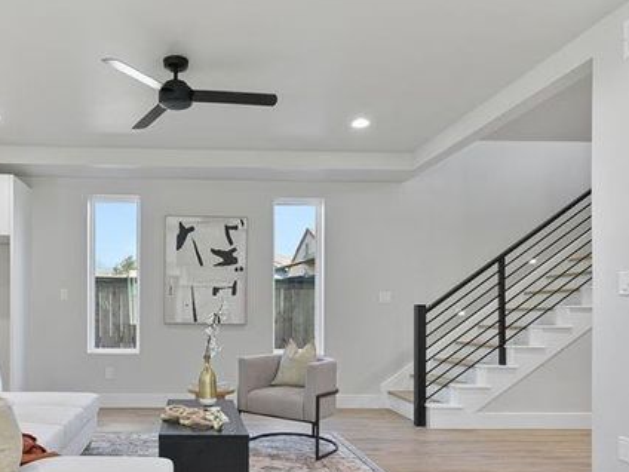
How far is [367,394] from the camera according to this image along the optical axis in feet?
22.1

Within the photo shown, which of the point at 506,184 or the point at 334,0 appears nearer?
the point at 334,0

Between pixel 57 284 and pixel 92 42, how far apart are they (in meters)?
3.51

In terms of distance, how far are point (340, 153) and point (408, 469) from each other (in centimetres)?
332

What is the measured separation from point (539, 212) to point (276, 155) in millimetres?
3214

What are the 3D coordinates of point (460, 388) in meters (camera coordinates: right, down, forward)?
(1.34, 1.48, 5.85)

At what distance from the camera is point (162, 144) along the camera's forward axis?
5.68 m

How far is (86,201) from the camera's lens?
628 cm

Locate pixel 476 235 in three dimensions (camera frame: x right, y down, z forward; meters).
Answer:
(1.78, 0.03, 7.26)

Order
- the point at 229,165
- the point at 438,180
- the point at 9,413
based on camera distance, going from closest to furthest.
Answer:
the point at 9,413 → the point at 229,165 → the point at 438,180

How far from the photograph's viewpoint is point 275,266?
6737 mm

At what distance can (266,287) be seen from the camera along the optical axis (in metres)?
6.63

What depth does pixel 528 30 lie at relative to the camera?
3.78 metres

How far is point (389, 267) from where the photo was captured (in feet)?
23.0

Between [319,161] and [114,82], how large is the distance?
2671 millimetres

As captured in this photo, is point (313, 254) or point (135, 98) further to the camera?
point (313, 254)

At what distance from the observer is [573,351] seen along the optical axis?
605 cm

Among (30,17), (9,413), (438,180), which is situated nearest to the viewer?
(9,413)

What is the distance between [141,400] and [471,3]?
4908mm

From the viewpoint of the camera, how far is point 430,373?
6.70 meters

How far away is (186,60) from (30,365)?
160 inches

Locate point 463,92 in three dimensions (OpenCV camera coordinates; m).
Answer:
(1.04, -1.03, 4.77)

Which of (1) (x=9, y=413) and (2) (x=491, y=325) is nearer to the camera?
(1) (x=9, y=413)
